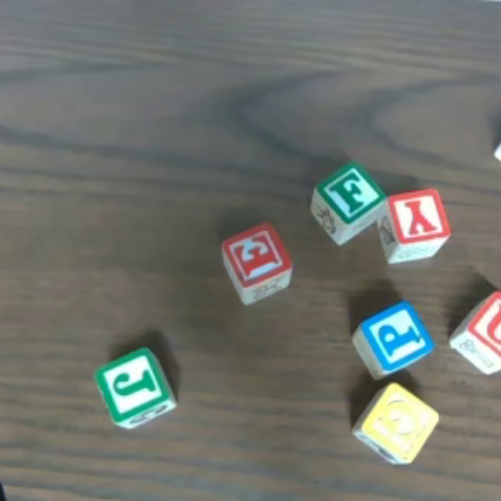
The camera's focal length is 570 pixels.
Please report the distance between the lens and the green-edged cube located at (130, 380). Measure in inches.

11.2 inches.

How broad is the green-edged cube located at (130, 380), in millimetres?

My estimate is 32 millimetres.

